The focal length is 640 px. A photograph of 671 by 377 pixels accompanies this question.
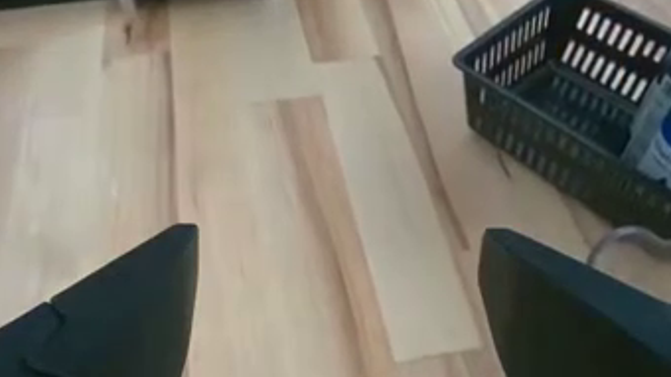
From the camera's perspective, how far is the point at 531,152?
353 millimetres

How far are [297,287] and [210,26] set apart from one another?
21.3 centimetres

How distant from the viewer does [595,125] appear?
0.39m

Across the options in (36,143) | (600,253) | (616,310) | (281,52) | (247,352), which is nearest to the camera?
(616,310)

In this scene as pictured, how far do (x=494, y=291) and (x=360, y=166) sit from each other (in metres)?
0.27

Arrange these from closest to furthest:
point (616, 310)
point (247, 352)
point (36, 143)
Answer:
point (616, 310)
point (247, 352)
point (36, 143)

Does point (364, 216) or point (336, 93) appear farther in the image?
point (336, 93)

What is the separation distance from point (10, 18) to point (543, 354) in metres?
0.46

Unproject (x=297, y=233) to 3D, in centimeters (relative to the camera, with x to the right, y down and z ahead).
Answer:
(-2.1, 2.3, 33.7)

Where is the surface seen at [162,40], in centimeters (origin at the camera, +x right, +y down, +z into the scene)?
(-12.0, -10.2, 42.9)

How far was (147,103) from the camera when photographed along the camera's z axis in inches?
15.42

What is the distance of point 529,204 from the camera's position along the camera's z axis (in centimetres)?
35.3

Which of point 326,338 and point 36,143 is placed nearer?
point 326,338

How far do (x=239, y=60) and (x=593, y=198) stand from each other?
9.02 inches

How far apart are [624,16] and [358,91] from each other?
16.1 cm

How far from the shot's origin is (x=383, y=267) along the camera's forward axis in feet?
1.07

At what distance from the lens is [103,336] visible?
6.8 cm

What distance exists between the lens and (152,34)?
43.2 centimetres

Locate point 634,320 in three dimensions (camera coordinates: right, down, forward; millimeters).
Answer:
(33, 14, 74)

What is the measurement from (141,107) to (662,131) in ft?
0.94

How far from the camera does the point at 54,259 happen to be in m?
0.32

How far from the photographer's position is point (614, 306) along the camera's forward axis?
3.06 inches

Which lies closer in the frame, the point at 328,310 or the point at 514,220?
the point at 328,310
